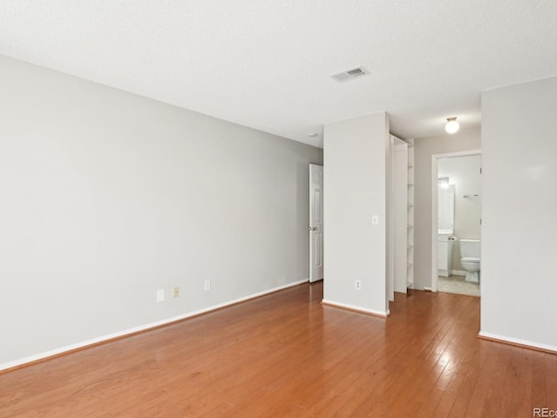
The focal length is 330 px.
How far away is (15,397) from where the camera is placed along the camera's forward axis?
2.25m

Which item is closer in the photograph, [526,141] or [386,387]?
[386,387]

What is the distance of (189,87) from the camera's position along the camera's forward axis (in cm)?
326

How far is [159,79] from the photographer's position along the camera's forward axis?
10.0 ft

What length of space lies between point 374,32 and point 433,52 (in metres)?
0.60

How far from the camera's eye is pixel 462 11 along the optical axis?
6.59 ft

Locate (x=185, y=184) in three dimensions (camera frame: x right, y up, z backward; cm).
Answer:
(-110, 29, -394)

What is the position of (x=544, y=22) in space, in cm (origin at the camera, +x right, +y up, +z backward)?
(170, 119, -212)

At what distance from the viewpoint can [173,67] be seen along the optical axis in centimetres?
282

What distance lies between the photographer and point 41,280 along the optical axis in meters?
2.80

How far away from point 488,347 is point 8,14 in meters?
4.50

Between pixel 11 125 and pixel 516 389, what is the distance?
168 inches

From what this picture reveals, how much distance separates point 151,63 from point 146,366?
8.15 feet

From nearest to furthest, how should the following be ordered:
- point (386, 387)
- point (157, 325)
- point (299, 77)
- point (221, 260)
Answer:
point (386, 387) → point (299, 77) → point (157, 325) → point (221, 260)

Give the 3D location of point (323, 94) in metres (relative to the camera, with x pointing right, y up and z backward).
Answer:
(0.47, 1.19, -3.44)

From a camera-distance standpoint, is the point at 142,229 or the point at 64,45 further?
the point at 142,229

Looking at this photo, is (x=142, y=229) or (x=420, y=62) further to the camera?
(x=142, y=229)

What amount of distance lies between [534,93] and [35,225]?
452 centimetres

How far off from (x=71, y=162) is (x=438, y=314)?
4.28 meters

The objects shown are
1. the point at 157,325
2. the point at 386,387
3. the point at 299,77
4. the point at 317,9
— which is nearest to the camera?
the point at 317,9

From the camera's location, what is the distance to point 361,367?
2.70m

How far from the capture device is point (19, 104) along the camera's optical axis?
2.69 metres

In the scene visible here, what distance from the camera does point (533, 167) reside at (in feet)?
9.90
